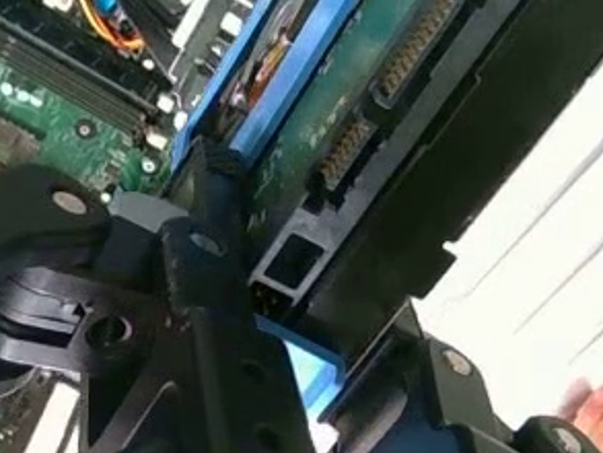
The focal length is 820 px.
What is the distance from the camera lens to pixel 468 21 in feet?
0.383

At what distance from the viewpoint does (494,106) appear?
0.120m

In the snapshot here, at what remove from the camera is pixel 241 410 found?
0.081 meters

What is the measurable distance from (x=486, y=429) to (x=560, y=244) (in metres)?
0.379

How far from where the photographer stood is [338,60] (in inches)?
5.37

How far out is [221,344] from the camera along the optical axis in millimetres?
90

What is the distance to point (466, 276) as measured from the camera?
0.484 metres

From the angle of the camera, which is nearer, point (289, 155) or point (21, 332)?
point (21, 332)

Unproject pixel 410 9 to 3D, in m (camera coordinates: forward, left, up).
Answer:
(0.118, -0.015, 0.030)

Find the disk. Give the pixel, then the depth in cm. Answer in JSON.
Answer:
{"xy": [443, 50], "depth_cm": 11.8}

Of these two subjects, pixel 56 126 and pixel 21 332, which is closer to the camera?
pixel 21 332

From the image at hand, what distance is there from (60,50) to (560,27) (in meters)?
0.308

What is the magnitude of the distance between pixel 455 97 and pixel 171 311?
52 millimetres

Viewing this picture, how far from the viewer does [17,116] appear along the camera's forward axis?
0.427m

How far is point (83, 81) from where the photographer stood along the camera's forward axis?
1.341 feet

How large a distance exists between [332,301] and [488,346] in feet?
1.294

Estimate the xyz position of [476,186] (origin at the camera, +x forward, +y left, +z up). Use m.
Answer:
(0.126, -0.026, 0.006)

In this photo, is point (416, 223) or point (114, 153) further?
point (114, 153)
